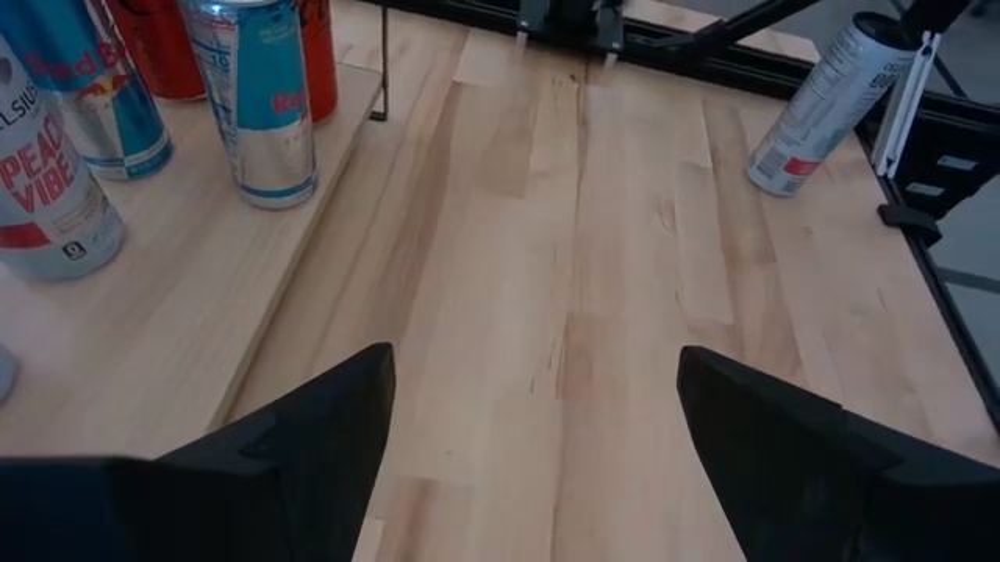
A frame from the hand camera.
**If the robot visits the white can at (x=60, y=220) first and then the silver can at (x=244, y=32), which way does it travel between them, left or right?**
right

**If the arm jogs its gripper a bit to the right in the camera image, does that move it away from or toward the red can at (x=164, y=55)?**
away from

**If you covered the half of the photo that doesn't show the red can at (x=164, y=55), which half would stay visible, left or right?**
left

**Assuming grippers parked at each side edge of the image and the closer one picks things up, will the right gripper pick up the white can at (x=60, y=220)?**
no

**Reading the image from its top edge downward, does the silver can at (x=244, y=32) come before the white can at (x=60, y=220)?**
yes

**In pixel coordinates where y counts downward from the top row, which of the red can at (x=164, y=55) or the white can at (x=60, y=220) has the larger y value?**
the white can

